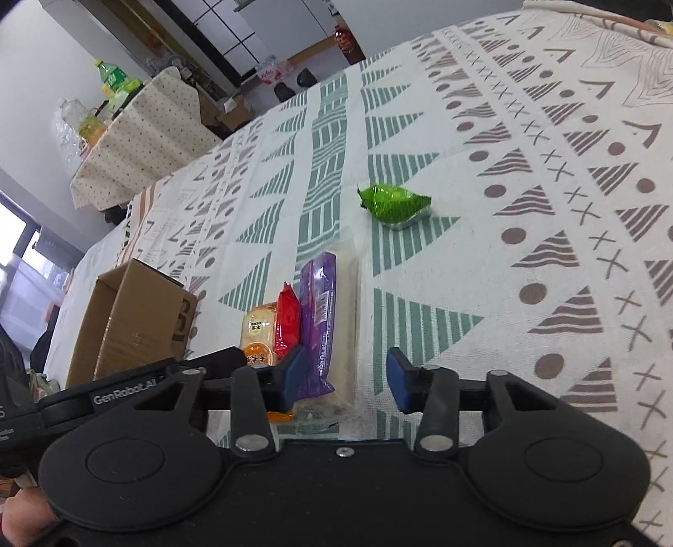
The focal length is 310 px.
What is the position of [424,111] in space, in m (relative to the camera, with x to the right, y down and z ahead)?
(0.090, -0.187, 0.314)

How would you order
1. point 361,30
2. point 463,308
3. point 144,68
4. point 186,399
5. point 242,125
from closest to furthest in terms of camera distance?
point 186,399, point 463,308, point 361,30, point 242,125, point 144,68

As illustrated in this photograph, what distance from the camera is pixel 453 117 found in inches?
11.27

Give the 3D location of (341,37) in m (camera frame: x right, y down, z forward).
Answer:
(-0.020, -1.407, 1.459)

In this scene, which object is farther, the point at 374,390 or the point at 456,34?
the point at 456,34

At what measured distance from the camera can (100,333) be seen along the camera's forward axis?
33.5 centimetres

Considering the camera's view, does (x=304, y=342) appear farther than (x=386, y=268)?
No

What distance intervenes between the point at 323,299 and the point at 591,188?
0.713 ft

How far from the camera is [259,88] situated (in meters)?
2.37

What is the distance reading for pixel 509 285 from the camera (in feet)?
0.59

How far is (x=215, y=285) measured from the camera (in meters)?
0.34

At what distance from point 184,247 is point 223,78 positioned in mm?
3302

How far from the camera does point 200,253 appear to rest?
40.5 cm

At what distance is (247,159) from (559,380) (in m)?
0.53

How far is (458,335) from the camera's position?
0.18 m

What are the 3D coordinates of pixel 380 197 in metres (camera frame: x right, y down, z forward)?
(0.027, -0.061, 0.235)

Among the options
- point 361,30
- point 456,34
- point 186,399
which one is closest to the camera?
point 186,399

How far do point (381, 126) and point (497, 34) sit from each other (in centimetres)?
26.3

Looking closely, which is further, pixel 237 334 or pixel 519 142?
pixel 237 334

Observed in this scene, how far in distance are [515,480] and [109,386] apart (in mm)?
160

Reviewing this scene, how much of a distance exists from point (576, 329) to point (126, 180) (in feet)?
3.59

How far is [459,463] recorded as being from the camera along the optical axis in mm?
50

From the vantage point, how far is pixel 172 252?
0.48 metres
